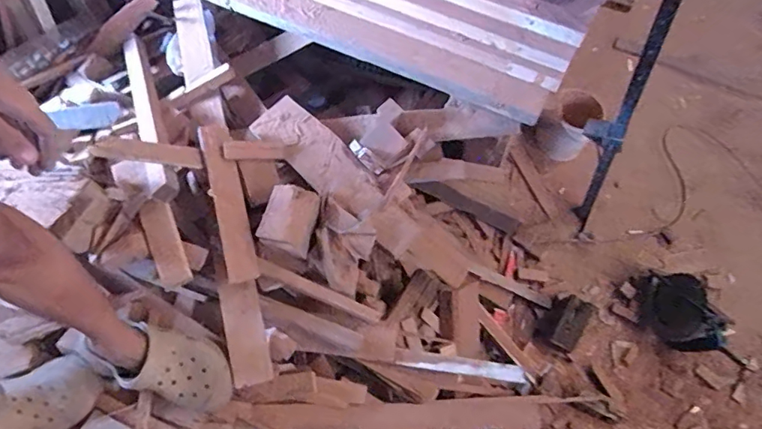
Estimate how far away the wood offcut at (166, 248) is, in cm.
89.4
